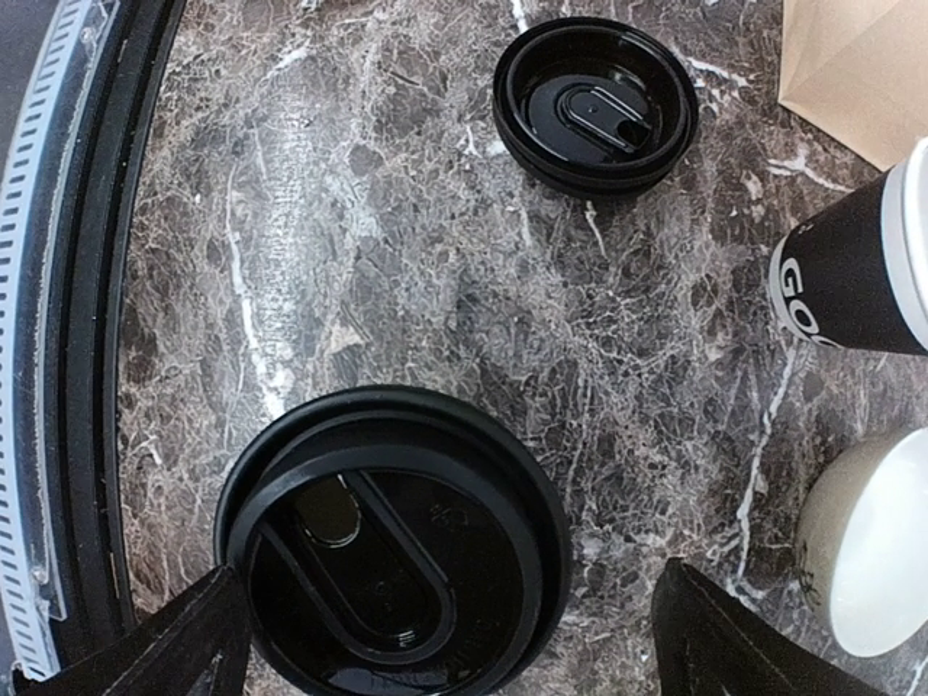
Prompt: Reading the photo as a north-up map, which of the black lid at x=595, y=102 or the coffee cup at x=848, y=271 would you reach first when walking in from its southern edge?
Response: the coffee cup

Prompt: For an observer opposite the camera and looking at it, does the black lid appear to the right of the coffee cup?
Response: yes

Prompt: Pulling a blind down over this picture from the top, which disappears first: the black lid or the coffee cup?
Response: the black lid

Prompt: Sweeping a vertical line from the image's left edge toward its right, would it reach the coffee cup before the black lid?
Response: no

